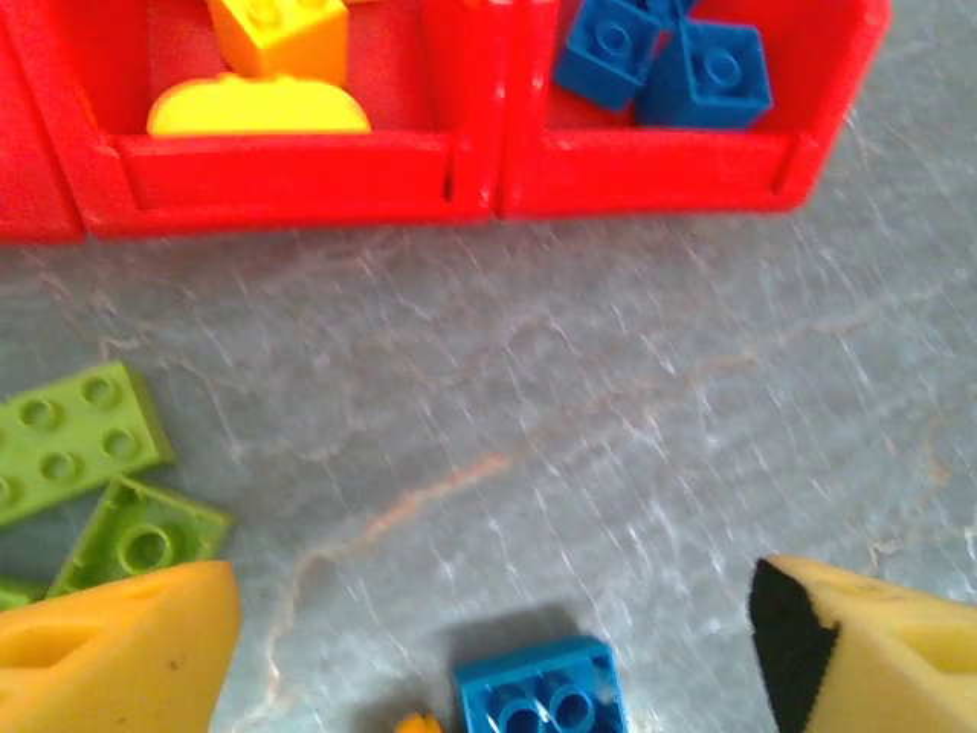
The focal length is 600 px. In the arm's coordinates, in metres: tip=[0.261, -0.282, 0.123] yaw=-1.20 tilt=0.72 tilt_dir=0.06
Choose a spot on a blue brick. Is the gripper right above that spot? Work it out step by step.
Blue brick: pixel (539, 694)
Spot straight below the gripper: (406, 547)
Gap right in the picture ≈ 0.039 m
Gap up in the picture ≈ -0.043 m
Picture right, in the arm's axes = (cos(yaw), sin(yaw)) = (cos(-1.20), sin(-1.20)) = (0.362, -0.932)
Picture up, in the arm's axes = (-sin(yaw), cos(yaw)) = (0.932, 0.362)
Move = gap right * picture right + gap up * picture up = 0.039 * (0.362, -0.932) + (-0.043) * (0.932, 0.362) = (-0.026, -0.052) m
New position = tip + move = (0.261, -0.282) + (-0.026, -0.052) = (0.235, -0.334) m
Length of the move = sqrt((-0.026)^2 + (-0.052)^2) = 0.058 m
Lined up (within 0.02 m)? 0.058 >= 0.02, so no
